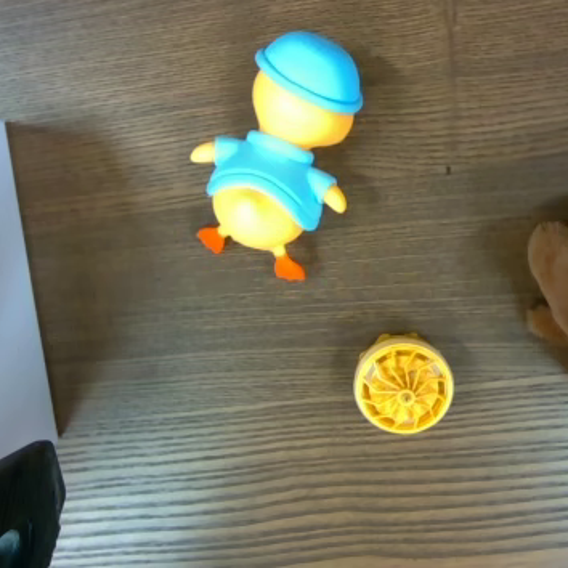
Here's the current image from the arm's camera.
To swap the duck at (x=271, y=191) and the round yellow ribbed toy, which way should someone at the camera slide the duck, left or right?
[a] right [b] left
Answer: [a] right
Would a small pan to the left move the round yellow ribbed toy closer to the edge of the picture?
[a] no [b] yes
Answer: [b] yes
